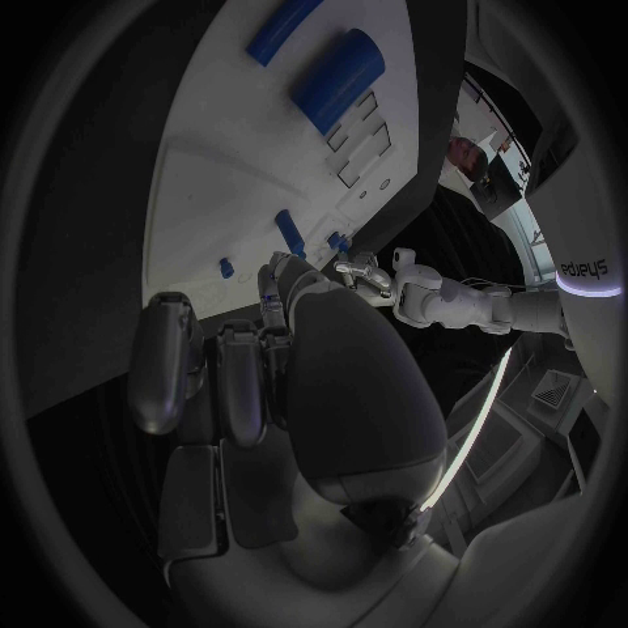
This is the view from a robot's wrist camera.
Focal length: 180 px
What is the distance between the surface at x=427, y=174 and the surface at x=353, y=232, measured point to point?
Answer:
23.5cm.
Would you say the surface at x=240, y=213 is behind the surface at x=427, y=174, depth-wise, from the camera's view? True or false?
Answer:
False.
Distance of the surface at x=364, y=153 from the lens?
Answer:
14.8cm.
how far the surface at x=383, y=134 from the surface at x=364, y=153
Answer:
2.7cm.
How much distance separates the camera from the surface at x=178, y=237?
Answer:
10.9cm.
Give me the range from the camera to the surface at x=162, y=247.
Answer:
10.4cm.
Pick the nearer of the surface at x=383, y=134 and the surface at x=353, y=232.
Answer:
The surface at x=383, y=134.
